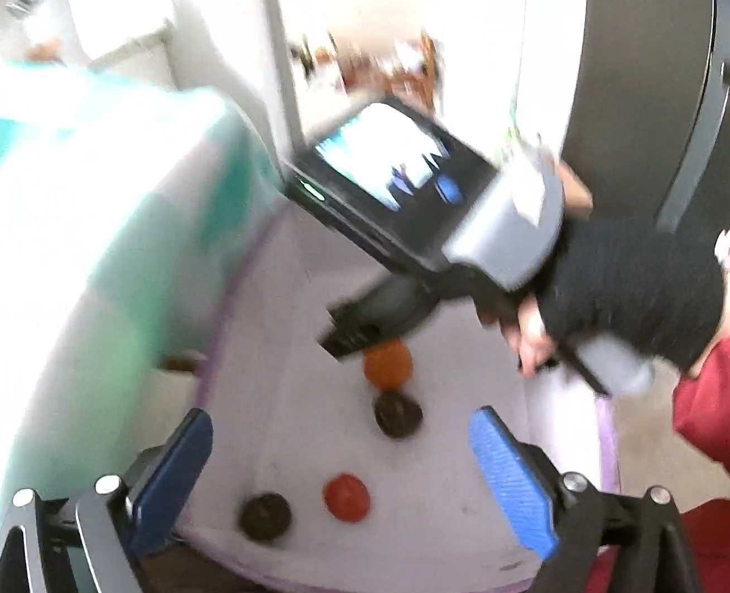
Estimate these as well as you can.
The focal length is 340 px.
Looking at the surface at (251, 353) and the red fruit at (346, 496), what sits nearer the lens is the red fruit at (346, 496).
Between the surface at (214, 295) and the surface at (407, 215), the lens is nearest to the surface at (407, 215).
Of the surface at (542, 64) and the surface at (472, 308), the one farther from the camera is the surface at (542, 64).
